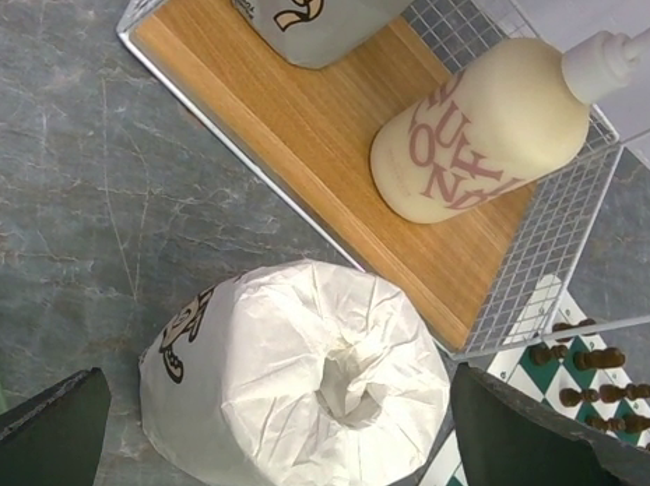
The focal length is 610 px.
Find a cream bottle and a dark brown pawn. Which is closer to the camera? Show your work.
Cream bottle: at (496, 129), depth ~ 31.9 cm
Dark brown pawn: at (604, 359), depth ~ 47.7 cm
Compare the depths: 31.9 < 47.7
Closer to the camera: cream bottle
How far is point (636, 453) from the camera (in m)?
0.092
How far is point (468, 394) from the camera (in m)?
0.136
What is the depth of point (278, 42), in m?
0.375
